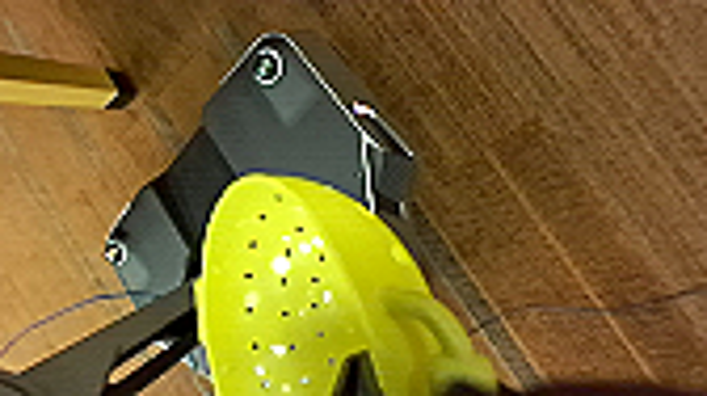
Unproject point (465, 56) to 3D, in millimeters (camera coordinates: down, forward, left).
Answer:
(-287, 771, -228)

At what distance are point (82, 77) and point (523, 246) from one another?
44.01 inches

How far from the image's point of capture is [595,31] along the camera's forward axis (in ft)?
2.280

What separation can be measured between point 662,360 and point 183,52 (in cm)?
131.1

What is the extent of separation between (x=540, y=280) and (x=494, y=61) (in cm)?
46.3

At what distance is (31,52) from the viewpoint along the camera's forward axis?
122.0 cm

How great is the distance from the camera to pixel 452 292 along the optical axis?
34.31 inches

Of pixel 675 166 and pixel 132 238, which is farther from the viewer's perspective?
pixel 132 238

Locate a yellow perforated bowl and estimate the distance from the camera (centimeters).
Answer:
(300, 297), 17.9 centimeters

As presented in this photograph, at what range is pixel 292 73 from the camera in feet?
1.942

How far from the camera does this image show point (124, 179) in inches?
46.71

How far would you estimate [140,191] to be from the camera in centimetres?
78.5

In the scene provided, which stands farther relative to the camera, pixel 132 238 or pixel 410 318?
pixel 132 238

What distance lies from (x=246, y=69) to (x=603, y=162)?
68.0 centimetres

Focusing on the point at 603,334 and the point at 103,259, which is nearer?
the point at 603,334

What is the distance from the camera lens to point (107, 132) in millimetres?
1172

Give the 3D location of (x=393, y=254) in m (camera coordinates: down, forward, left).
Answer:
(0.023, 0.154, -0.017)

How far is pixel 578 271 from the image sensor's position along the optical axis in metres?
0.774
